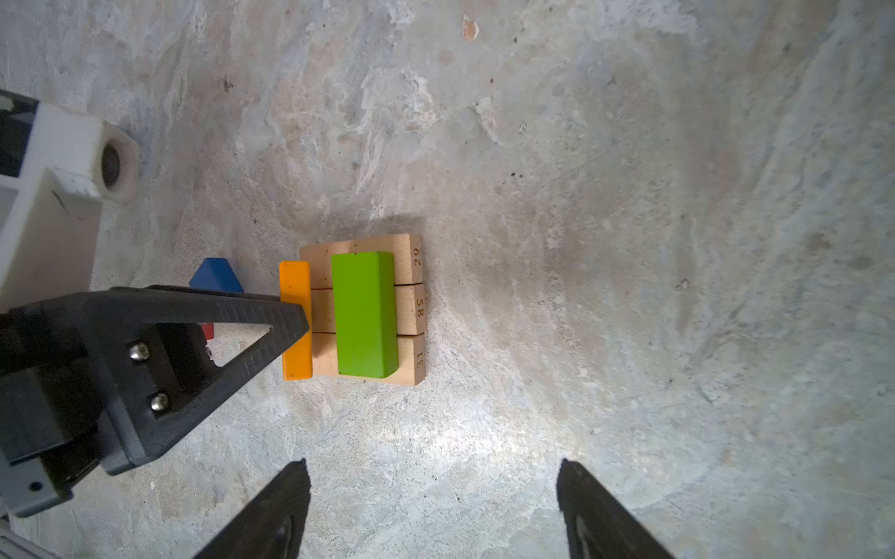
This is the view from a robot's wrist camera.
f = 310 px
Which direction, right or left as seen by the camera, moves the green brick at (x=364, y=315) horizontally farther from the blue cube at (x=215, y=276)?
Right

To move the blue cube at (x=215, y=276) onto the spot of the green brick at (x=364, y=315) by the shortest path, which way does it go in the image, right or left?
Right

